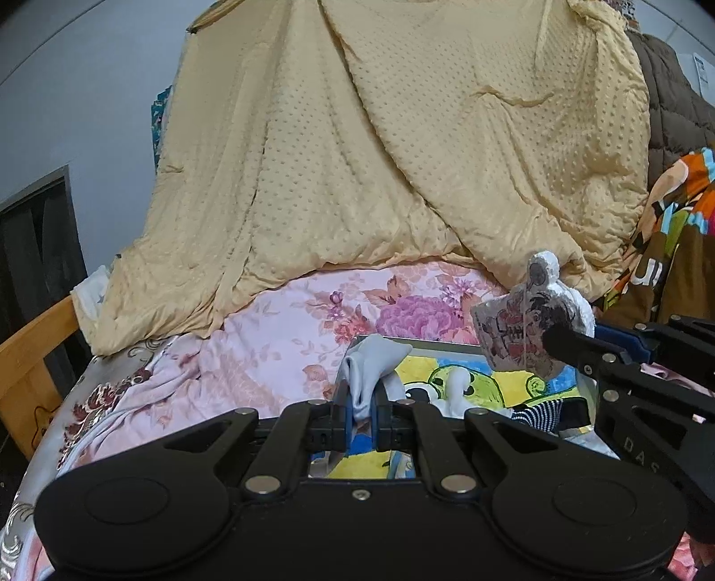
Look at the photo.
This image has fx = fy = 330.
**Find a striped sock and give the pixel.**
[541, 413]

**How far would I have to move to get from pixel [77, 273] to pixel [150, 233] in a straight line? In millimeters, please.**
My estimate is 808mm.

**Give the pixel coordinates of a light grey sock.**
[368, 366]

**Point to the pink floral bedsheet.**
[277, 339]

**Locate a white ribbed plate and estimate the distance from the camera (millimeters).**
I can't tell, because I don't see any white ribbed plate.

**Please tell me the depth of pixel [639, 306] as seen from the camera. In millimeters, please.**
About 389mm.

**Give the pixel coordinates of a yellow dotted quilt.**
[380, 156]

